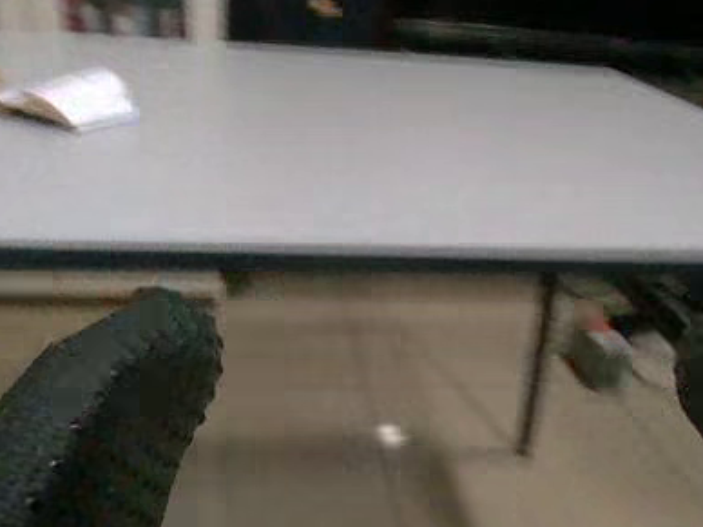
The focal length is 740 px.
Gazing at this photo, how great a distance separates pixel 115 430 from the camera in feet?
0.244

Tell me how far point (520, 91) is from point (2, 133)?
508 mm

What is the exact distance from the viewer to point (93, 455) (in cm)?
7.0

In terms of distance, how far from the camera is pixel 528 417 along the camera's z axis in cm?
122.6

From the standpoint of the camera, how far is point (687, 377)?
0.103 meters

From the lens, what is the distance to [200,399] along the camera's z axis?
0.325 feet

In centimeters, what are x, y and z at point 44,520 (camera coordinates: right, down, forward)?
(-2.6, 2.2, 6.3)

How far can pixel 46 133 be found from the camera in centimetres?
54.4

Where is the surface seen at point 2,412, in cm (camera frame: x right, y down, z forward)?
(-3.2, 1.4, 6.9)

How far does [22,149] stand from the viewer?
1.667ft

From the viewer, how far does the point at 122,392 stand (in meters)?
0.076

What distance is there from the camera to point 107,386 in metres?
0.074

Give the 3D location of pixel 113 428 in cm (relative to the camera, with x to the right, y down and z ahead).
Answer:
(-2.3, 1.6, 7.4)
